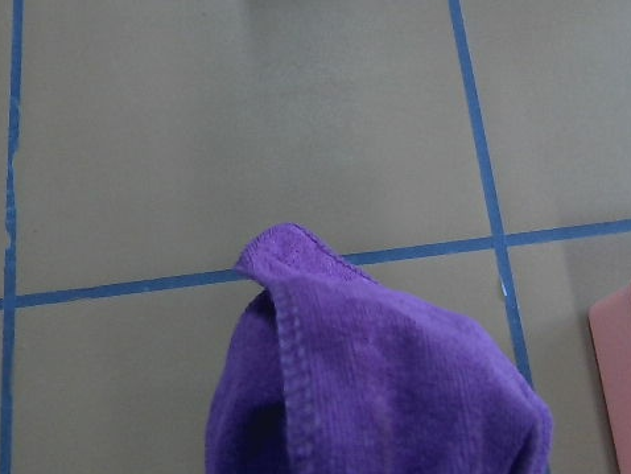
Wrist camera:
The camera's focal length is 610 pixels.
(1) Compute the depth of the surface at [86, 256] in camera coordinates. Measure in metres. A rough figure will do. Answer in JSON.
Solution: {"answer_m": 0.51}
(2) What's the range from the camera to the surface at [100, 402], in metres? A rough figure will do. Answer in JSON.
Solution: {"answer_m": 0.48}
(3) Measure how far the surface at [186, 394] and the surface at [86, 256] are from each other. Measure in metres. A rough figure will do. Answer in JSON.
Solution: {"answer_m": 0.14}
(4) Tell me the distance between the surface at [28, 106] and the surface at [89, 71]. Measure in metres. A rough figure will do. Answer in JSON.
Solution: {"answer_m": 0.06}
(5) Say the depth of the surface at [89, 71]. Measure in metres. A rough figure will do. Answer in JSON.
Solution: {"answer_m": 0.55}
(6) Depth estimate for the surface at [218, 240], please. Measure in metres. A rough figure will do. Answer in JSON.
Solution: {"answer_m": 0.51}
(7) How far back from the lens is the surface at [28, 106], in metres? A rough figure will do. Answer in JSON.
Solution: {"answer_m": 0.54}
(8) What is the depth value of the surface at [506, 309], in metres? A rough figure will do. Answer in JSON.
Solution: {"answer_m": 0.49}
